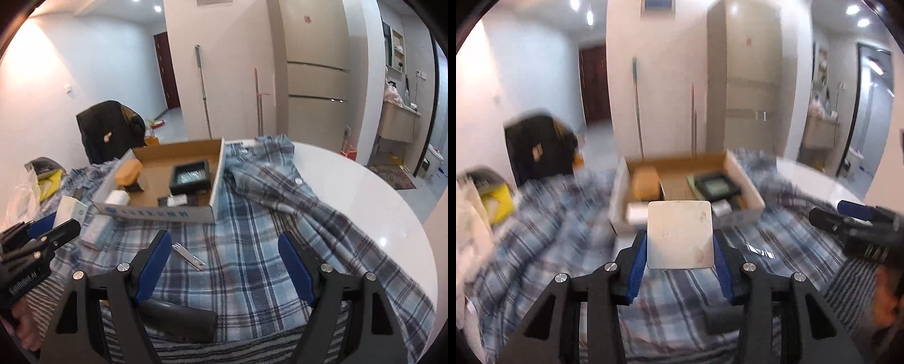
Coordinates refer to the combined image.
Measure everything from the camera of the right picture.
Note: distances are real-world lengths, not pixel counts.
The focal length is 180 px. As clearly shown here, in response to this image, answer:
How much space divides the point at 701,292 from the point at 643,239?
0.431 feet

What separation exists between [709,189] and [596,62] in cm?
443.6

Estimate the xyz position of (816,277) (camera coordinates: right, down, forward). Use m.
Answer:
(0.203, 0.138, 0.168)

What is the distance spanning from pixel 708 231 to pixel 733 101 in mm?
1301

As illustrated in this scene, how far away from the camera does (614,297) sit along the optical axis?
58 millimetres

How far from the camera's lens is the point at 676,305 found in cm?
16.6

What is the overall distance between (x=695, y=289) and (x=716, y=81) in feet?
4.92

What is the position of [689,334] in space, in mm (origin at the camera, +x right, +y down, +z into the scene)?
(11, 163, 134)

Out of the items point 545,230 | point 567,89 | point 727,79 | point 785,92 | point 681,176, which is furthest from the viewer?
point 567,89

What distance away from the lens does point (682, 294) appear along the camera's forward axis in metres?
0.18

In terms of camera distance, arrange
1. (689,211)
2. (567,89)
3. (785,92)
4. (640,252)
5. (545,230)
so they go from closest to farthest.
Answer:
(640,252) → (689,211) → (545,230) → (785,92) → (567,89)

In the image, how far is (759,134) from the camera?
1360 millimetres

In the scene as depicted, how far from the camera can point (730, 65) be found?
3.337ft

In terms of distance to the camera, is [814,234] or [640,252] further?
[814,234]

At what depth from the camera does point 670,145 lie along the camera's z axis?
5.867ft

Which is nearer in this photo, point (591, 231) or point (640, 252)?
point (640, 252)

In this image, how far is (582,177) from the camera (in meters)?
0.37

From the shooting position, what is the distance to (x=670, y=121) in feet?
5.41

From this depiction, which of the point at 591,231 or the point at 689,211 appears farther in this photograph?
the point at 591,231

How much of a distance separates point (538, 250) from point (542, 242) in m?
0.02

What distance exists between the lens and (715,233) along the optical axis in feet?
0.36

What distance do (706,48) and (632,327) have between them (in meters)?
1.88

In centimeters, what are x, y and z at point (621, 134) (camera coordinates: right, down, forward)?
(-58.4, -48.1, 163.1)
